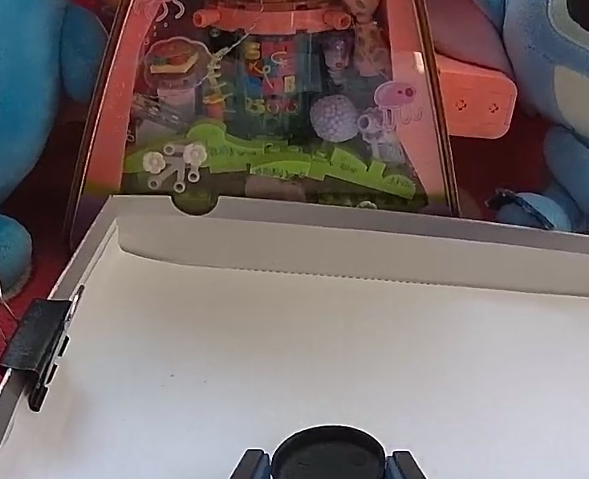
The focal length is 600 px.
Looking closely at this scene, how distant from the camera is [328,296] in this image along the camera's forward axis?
9.78 inches

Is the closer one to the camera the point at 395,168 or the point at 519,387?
the point at 519,387

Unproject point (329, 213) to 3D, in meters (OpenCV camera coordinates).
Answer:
(0.015, -0.011, 0.253)

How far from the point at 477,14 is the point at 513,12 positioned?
0.068ft

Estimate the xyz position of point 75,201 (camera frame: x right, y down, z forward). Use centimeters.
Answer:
(-9.6, -1.8, 25.0)

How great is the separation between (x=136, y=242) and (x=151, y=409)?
0.288ft

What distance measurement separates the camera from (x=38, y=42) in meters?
0.21

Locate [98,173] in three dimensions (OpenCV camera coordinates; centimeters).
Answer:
(-8.4, -3.0, 24.6)

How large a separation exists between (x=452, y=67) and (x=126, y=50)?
0.14 m

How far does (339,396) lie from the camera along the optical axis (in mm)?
204

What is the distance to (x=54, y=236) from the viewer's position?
0.27 meters

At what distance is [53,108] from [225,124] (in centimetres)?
7.4

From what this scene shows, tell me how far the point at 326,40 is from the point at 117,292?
13.2 centimetres

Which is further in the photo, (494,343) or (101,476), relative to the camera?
(494,343)

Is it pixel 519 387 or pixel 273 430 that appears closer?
pixel 273 430

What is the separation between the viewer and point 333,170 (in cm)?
25.6

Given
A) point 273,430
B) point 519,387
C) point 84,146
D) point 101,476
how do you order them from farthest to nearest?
point 84,146 > point 519,387 > point 273,430 > point 101,476

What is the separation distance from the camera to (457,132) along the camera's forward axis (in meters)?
0.27

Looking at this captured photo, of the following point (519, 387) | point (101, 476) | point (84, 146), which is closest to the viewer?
point (101, 476)

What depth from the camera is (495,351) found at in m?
0.23

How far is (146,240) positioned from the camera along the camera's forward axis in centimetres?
25.7

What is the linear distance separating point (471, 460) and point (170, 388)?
10.6cm

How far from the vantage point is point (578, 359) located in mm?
227
